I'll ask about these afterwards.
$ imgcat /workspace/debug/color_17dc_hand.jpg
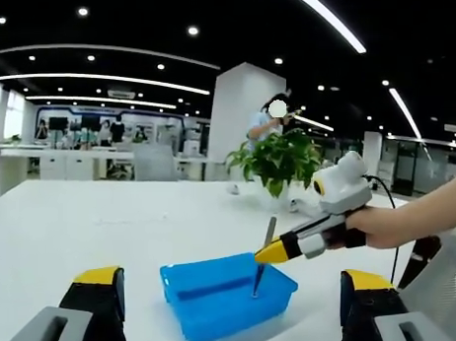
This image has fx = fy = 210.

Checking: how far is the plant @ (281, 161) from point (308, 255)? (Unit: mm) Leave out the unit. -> 545
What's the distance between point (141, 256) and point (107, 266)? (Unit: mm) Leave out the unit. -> 81
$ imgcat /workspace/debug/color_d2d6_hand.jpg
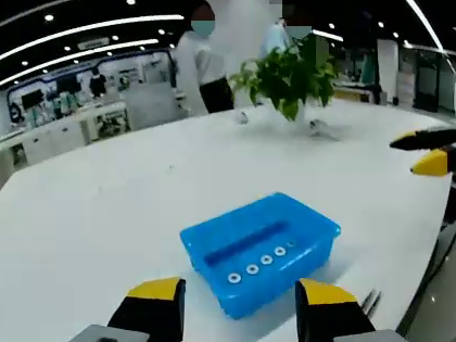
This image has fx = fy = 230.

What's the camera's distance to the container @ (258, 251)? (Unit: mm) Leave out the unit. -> 301
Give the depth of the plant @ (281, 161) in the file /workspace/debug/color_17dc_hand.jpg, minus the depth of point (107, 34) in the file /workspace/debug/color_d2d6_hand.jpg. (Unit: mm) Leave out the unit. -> -3367
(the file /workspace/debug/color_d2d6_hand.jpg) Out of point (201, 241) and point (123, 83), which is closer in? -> point (201, 241)
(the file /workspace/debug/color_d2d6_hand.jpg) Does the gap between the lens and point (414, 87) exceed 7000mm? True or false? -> false
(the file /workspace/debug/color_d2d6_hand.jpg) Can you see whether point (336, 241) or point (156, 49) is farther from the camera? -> point (156, 49)
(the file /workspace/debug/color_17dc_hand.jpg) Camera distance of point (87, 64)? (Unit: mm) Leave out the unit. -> 3413
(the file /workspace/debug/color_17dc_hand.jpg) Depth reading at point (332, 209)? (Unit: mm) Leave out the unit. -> 252
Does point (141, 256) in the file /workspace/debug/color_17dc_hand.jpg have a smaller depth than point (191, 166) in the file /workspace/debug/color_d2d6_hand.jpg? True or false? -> true
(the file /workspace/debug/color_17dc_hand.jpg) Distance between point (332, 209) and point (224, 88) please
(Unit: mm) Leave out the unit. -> 3893
